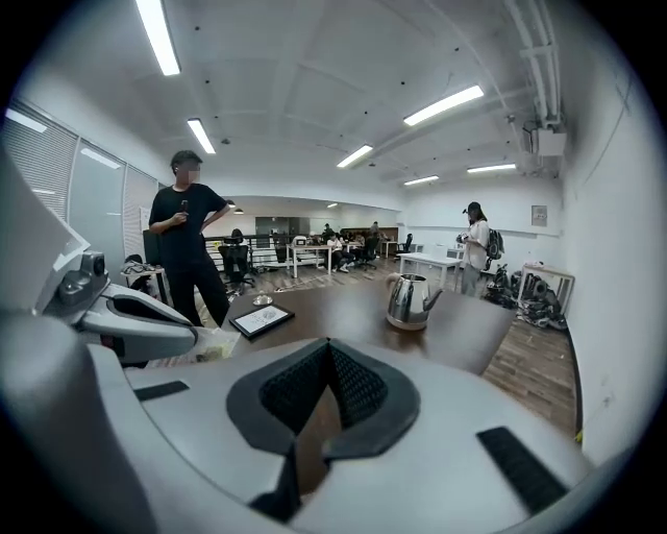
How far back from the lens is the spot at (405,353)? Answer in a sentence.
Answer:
It's about 0.39 m away.
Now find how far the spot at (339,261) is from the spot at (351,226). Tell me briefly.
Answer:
About 2.98 m.
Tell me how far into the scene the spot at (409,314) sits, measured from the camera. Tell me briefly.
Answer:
Estimated at 0.49 m.
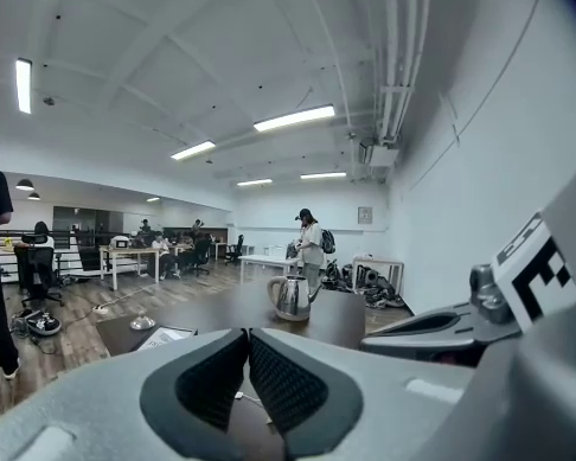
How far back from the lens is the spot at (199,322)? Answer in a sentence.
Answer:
It's about 0.58 m away.
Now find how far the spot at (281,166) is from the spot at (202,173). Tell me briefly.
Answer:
About 2.63 m.
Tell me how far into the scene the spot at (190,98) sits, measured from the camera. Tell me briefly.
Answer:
Estimated at 2.63 m.
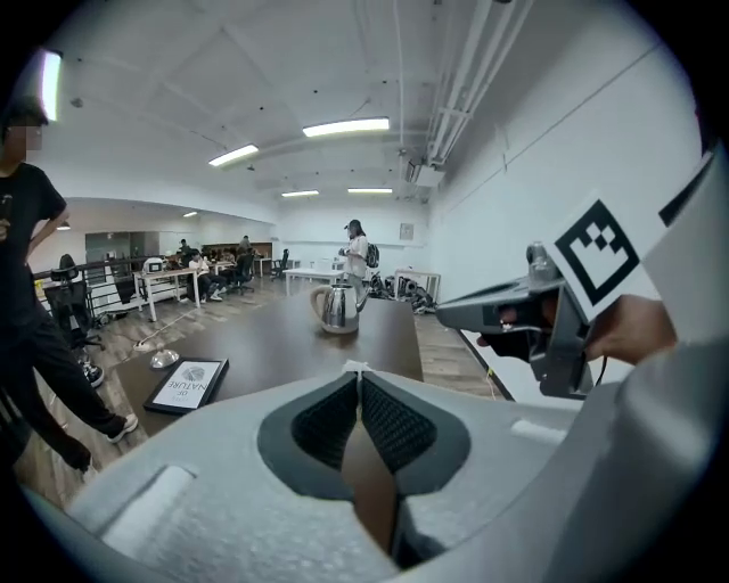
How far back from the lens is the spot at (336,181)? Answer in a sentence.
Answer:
It's about 4.75 m away.
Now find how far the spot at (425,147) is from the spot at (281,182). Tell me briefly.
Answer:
About 4.38 m.
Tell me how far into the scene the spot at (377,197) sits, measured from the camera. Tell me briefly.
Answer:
Estimated at 5.44 m.
